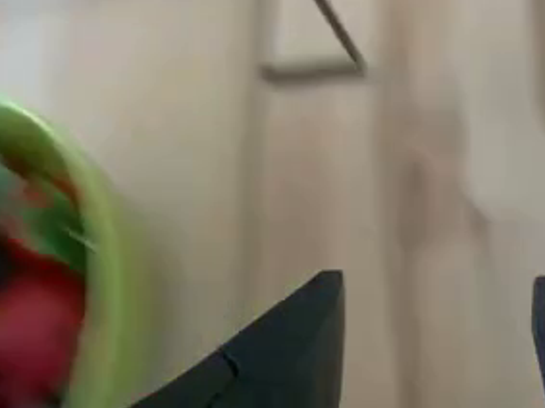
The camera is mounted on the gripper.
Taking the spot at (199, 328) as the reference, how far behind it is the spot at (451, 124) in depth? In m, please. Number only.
0.134
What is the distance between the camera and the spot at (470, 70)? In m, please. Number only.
0.379
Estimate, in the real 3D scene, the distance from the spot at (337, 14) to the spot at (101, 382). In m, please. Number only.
0.330
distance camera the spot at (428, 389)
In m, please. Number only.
0.338
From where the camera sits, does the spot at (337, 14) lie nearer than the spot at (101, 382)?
Nope.
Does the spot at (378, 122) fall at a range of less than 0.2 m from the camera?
Nope.
